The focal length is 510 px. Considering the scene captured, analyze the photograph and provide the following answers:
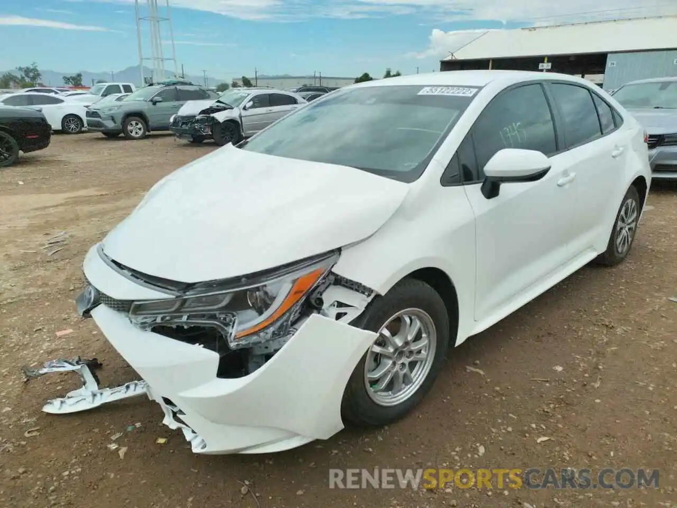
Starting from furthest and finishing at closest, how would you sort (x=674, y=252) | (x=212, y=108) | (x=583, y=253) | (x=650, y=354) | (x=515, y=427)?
1. (x=212, y=108)
2. (x=674, y=252)
3. (x=583, y=253)
4. (x=650, y=354)
5. (x=515, y=427)

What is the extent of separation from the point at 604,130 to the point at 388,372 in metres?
2.87

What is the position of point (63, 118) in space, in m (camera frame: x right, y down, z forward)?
(-9.84, -4.83, 18.08)

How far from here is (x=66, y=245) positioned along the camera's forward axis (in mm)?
5496

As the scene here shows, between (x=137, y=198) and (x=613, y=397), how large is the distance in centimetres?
703

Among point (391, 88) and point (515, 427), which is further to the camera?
point (391, 88)

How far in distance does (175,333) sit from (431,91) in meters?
2.07

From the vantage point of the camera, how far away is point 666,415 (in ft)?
8.62

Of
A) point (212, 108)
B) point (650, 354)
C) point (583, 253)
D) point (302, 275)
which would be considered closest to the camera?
point (302, 275)

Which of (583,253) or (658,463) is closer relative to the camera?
(658,463)

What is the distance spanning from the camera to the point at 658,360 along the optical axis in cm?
313

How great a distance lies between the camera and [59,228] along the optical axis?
20.3ft

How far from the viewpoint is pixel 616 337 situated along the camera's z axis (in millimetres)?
3404

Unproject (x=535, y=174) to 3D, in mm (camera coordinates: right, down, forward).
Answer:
(1012, -409, 2598)

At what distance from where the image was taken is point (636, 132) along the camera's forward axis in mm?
4391

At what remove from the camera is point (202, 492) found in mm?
2193

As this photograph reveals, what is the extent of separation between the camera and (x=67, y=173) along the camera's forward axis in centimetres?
1034

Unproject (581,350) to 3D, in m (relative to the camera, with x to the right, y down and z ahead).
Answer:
(1.56, 0.62, 3.26)

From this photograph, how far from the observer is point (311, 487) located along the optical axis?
7.29 feet

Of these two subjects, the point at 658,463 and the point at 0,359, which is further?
the point at 0,359

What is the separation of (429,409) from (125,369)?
1.84 m

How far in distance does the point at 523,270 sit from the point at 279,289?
1782 mm

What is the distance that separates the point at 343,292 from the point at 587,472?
1.38 m
